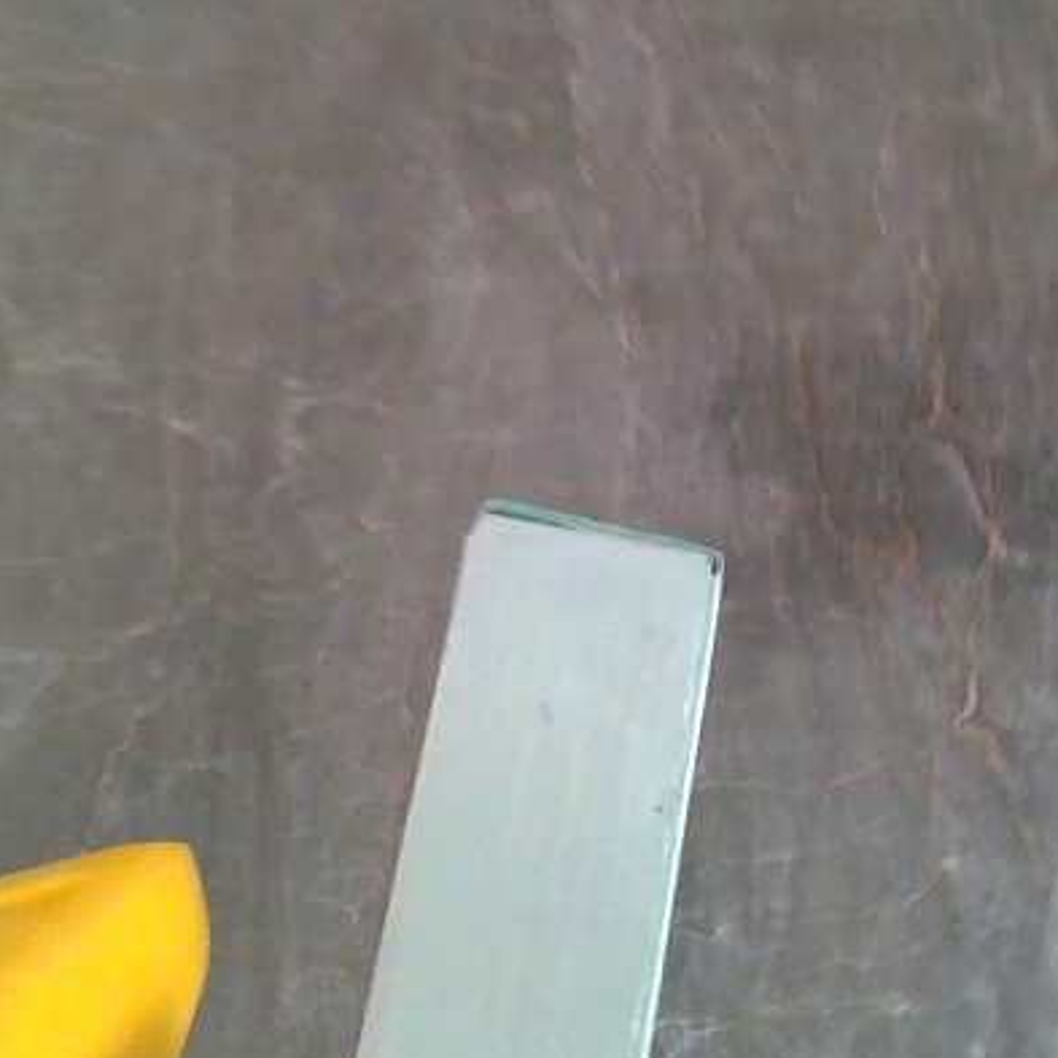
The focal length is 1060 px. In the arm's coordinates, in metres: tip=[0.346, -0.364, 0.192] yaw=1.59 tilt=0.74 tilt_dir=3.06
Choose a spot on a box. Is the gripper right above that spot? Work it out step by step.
Box: pixel (547, 822)
Going straight down, the gripper lands at: (610, 832)
Gap right in the image ≈ -0.010 m
Gap up in the image ≈ 0.001 m
Image right, in the arm's axes = (cos(yaw), sin(yaw)) = (cos(1.59), sin(1.59)) = (-0.019, 1.000)
Image up, in the arm's axes = (-sin(yaw), cos(yaw)) = (-1.000, -0.019)
Move = gap right × image right + gap up × image up = -0.010 × (-0.019, 1.000) + 0.001 × (-1.000, -0.019) = (-0.001, -0.010) m
Target = tip + move = (0.346, -0.364) + (-0.001, -0.010) = (0.345, -0.374) m
Distance to move = √((-0.001)² + (-0.010)²) = 0.010 m
Lined up (within 0.02 m)? 0.010 < 0.02, so yes
